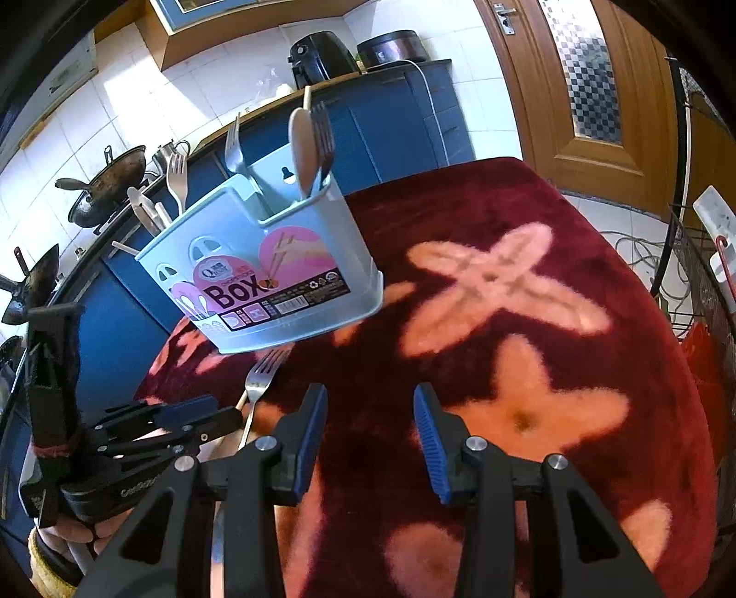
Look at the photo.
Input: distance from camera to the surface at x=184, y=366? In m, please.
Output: 0.285
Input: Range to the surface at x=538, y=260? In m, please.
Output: 0.189
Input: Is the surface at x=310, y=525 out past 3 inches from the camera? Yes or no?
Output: Yes.
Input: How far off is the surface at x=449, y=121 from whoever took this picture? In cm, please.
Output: 109.5
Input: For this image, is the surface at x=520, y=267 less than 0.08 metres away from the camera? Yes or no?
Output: No.
